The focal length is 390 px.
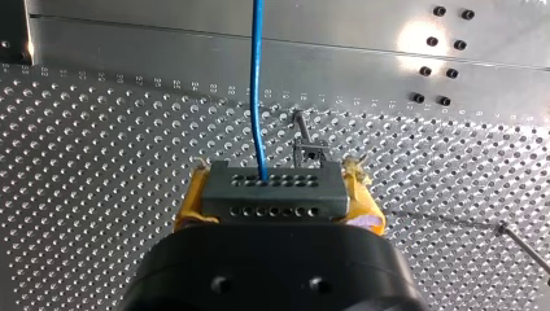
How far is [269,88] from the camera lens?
0.453 meters

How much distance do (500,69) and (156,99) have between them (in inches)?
15.52

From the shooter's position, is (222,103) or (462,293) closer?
(222,103)

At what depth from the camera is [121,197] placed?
0.505m

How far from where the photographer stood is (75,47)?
1.425 feet

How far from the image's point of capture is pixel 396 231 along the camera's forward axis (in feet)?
1.721

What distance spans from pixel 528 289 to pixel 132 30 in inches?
24.62

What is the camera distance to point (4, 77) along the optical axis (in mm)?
447

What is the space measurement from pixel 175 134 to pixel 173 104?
0.120ft

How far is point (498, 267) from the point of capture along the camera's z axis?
21.49 inches

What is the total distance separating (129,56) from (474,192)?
17.75 inches

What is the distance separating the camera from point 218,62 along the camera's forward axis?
44.2cm

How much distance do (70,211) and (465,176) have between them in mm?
509

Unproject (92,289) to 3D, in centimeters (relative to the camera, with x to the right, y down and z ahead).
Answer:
(-26.2, 17.6, 56.0)

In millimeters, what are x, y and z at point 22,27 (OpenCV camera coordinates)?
(-275, -150, 423)

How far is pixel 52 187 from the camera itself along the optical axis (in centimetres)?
50.0

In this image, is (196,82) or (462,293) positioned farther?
(462,293)

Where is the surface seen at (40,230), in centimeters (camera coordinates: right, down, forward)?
(-31.4, 8.5, 52.3)

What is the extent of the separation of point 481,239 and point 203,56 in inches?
16.99

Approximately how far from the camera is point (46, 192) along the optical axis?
0.502 metres
